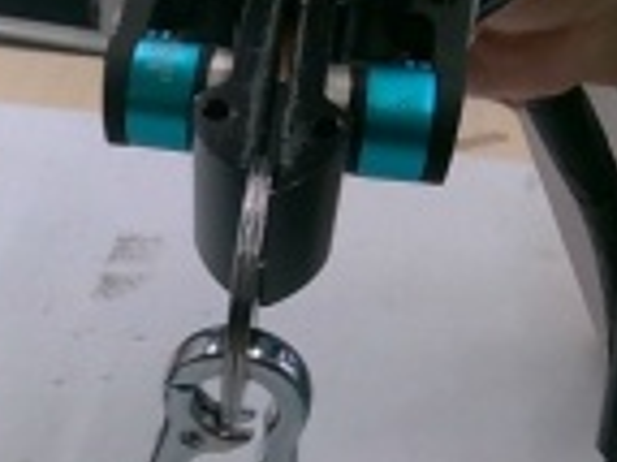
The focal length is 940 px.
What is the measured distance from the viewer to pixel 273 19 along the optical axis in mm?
145

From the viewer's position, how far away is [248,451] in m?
0.342

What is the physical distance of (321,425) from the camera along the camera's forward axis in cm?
35.9

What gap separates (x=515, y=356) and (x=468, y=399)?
3.9 cm

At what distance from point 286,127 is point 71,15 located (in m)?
2.200

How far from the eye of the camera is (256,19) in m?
0.145

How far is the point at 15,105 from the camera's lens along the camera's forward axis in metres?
0.531

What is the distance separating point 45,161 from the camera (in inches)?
19.12

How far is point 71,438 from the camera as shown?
332mm

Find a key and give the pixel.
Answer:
(252, 239)

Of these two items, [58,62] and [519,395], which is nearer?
[519,395]

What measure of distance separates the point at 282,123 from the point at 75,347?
263 millimetres

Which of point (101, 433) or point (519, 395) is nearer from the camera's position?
point (101, 433)

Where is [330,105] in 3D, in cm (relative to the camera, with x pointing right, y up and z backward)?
(0.2, 1.8, -13.6)

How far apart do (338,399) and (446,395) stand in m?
0.044

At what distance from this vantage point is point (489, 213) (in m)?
0.508

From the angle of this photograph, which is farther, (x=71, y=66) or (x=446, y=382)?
(x=71, y=66)

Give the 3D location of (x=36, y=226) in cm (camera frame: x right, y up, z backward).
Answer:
(-13.1, 0.2, -43.6)
